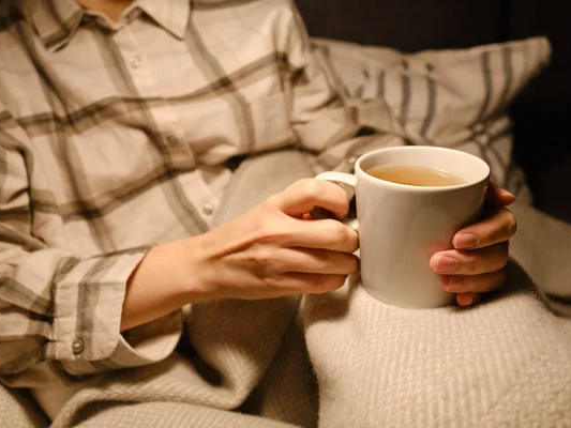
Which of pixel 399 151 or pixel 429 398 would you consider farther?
pixel 399 151

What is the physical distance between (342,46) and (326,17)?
82 mm

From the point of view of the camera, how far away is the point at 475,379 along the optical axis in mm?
395

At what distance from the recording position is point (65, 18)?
73 cm

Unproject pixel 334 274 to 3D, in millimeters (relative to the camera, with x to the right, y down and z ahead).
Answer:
(50, 62, 512)

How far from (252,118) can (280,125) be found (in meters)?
0.05

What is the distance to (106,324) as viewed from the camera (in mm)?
583

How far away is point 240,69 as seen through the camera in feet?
2.63

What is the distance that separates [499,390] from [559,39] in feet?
2.87

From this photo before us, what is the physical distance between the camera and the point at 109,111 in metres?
0.72

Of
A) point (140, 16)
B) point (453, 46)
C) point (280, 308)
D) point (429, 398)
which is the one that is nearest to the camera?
point (429, 398)

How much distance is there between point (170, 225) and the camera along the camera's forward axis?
2.44 ft

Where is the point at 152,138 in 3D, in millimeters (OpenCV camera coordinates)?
(-197, -112, 745)

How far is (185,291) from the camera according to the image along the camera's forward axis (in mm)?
580

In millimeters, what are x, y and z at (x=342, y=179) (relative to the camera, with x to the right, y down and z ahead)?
(55, -34, 486)

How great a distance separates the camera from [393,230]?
1.39 ft

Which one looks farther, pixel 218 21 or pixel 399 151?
pixel 218 21

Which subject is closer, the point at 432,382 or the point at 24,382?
the point at 432,382

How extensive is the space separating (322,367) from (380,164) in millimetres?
207

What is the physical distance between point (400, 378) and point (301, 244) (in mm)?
153

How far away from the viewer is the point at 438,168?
19.7 inches

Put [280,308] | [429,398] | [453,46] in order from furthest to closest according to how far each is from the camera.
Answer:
[453,46] → [280,308] → [429,398]

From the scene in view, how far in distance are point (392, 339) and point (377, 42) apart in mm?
800
